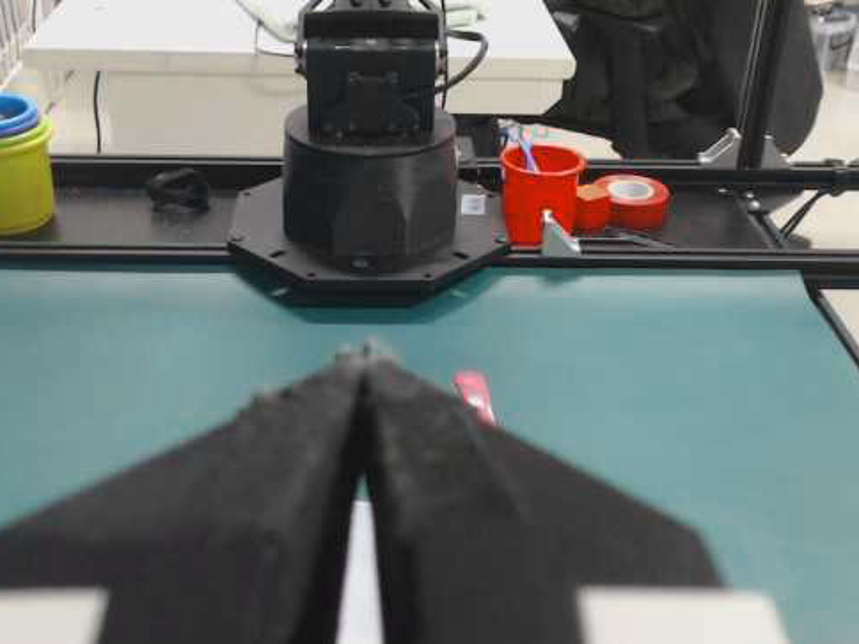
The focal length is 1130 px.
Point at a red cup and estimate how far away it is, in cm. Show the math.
Location: (542, 190)
Endpoints: (504, 196), (575, 196)
Size in the image = 575 - 504 = 71 px
Real size ≈ 5.1 cm
Distance from the camera = focal length · real size / size in the image = 1130 · 5.1 / 71 = 81.2 cm
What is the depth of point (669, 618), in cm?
6.2
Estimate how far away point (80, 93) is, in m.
1.451
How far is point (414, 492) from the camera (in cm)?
7.7
